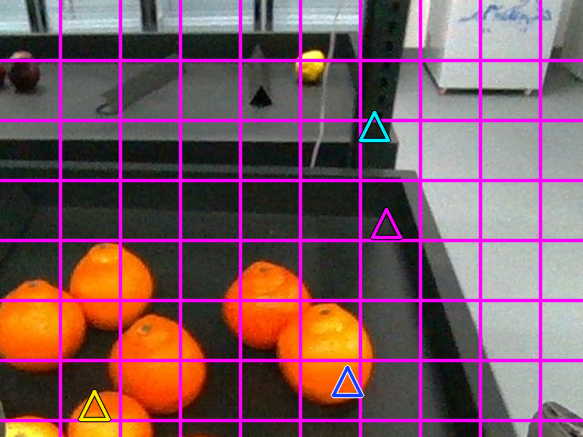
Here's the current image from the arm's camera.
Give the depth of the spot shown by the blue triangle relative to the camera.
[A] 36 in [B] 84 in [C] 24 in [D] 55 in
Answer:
C
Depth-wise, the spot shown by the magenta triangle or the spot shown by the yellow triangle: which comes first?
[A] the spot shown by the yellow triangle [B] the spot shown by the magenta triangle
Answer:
A
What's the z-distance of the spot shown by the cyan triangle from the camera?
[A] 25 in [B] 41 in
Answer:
B
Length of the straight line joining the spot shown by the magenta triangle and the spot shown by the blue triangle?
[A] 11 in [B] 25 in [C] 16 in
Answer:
C
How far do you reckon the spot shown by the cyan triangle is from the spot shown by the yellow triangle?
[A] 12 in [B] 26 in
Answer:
B
